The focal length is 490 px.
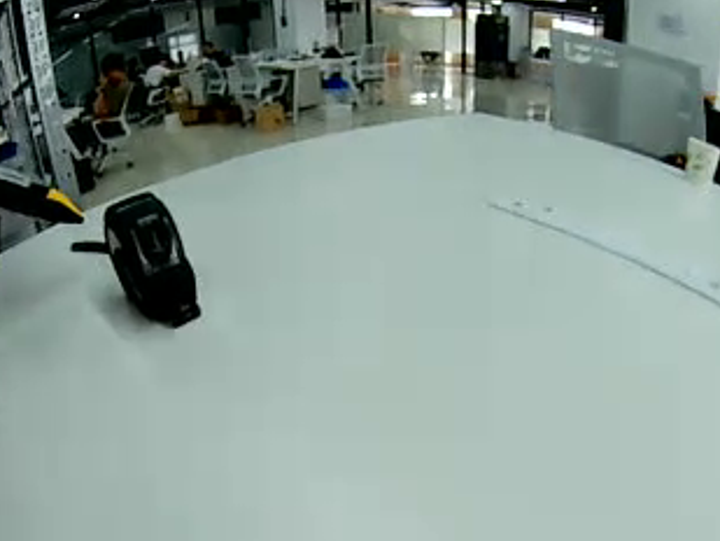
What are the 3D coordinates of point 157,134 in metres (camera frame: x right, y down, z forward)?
(-2.197, -1.629, 5.082)

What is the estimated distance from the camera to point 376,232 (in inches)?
17.91

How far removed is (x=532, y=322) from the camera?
0.323 m

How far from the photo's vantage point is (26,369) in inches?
11.92

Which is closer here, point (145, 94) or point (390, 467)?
point (390, 467)

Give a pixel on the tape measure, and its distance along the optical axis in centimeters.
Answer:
[152, 257], 34.1 centimeters

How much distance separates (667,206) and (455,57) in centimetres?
606.8

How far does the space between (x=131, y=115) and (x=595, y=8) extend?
5446mm

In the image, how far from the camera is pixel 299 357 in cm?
29.5

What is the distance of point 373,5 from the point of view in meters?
5.896

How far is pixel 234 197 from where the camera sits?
1.877 feet

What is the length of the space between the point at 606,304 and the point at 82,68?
20.447ft

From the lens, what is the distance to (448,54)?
5936 millimetres

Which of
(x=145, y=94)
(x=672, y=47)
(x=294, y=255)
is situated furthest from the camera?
(x=145, y=94)

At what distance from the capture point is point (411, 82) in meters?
5.485

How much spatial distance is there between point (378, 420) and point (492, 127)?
80.2cm

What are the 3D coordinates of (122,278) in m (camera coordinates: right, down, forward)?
(-0.194, -0.002, 0.375)

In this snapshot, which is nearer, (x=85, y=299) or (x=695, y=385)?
(x=695, y=385)
